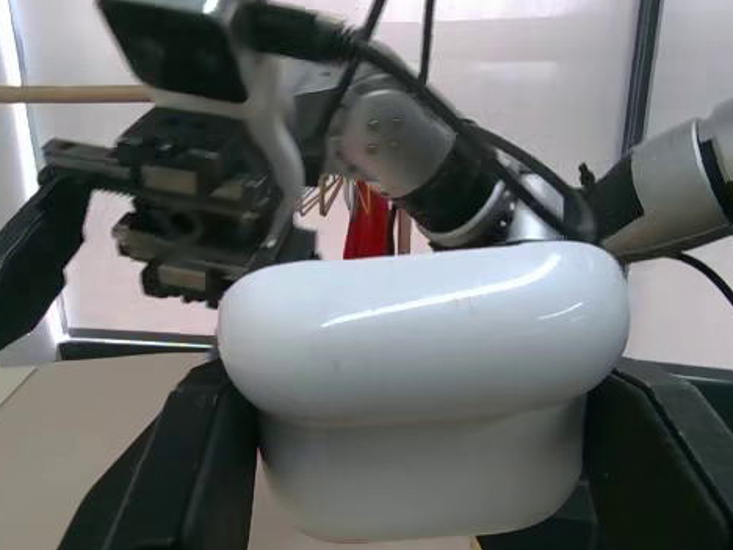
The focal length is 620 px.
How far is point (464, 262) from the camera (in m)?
0.08
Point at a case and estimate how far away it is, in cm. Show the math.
Location: (428, 351)
Edge pixels: (260, 410), (601, 380)
Size in pixels = √((601 − 260)² + (410 − 380)²) = 342 px
Real size ≈ 4.5 cm
Depth = focal length × real size ÷ size in pixels = 620 × 4.5 ÷ 342 = 8.2 cm
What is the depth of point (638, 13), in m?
1.01
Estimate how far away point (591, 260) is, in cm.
8.0
